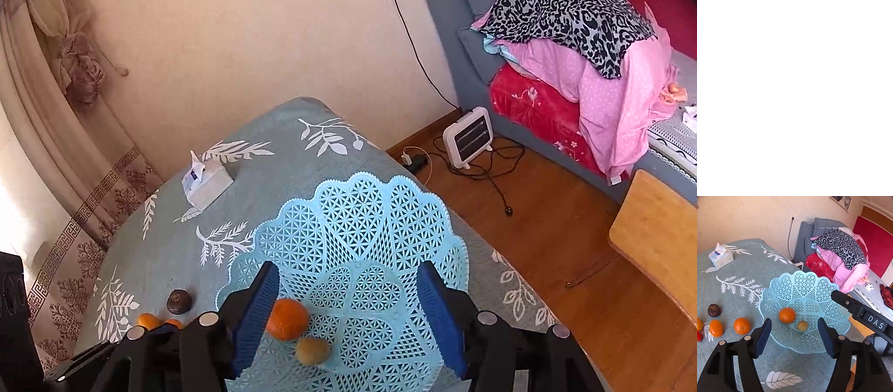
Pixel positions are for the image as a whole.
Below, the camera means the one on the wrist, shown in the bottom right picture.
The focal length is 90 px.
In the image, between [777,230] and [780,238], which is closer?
[777,230]

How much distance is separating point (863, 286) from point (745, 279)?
1.48 meters

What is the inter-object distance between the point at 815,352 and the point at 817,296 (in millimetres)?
173

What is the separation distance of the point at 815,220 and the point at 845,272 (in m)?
0.96

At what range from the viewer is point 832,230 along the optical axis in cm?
137.2

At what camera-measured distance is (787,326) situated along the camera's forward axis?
0.698 ft

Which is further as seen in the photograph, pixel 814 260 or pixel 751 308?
pixel 814 260

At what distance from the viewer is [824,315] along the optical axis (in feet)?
0.81

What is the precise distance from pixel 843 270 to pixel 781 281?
1.09 meters

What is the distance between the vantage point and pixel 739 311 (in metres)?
0.21

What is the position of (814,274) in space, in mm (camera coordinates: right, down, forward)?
(59, -58, 271)

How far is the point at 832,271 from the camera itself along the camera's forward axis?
1238mm

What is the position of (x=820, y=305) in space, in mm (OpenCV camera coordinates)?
(74, 34, 268)

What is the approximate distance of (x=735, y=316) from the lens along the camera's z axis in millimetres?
199

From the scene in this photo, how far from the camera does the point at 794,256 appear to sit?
1681mm

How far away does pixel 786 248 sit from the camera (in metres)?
1.47
